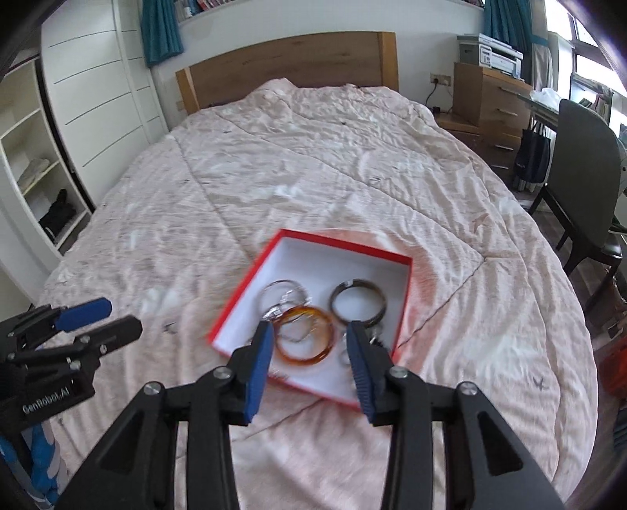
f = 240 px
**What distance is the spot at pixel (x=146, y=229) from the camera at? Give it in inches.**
roughly 19.8 inches

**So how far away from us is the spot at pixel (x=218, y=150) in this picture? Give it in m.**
roughly 0.795 meters

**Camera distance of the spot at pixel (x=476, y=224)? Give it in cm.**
roughly 35.8 centimeters

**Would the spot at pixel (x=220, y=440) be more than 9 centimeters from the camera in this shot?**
no

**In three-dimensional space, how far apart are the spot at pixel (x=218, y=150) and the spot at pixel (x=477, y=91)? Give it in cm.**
roughly 152.5 centimeters

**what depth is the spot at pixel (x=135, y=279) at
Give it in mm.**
roughly 396 millimeters

